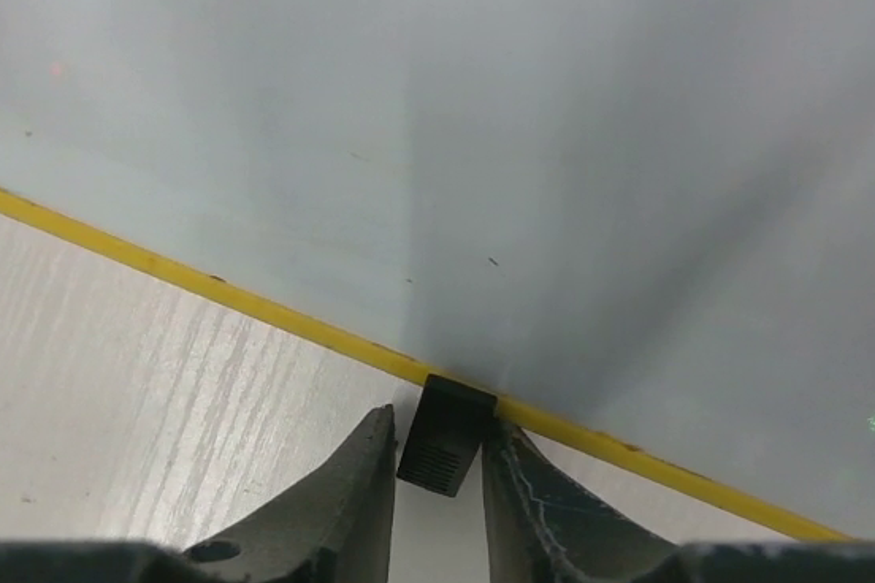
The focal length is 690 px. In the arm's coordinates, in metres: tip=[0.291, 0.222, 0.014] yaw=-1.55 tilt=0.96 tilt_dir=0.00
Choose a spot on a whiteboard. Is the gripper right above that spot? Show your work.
Whiteboard: pixel (707, 194)
Going straight down, the gripper lands at: (437, 419)
Error right in the picture ≈ 0.045 m
Error up in the picture ≈ 0.039 m
Picture right, in the arm's axes = (cos(yaw), sin(yaw)) = (cos(-1.55), sin(-1.55)) = (0.021, -1.000)
Picture up, in the arm's axes = (-sin(yaw), cos(yaw)) = (1.000, 0.021)
Move = error right × picture right + error up × picture up = 0.045 × (0.021, -1.000) + 0.039 × (1.000, 0.021) = (0.040, -0.044) m
New position = tip + move = (0.291, 0.222) + (0.040, -0.044) = (0.331, 0.178) m
Distance to move = √(0.040² + (-0.044)²) = 0.059 m
Lined up (within 0.02 m)? 0.059 ≥ 0.02, so no
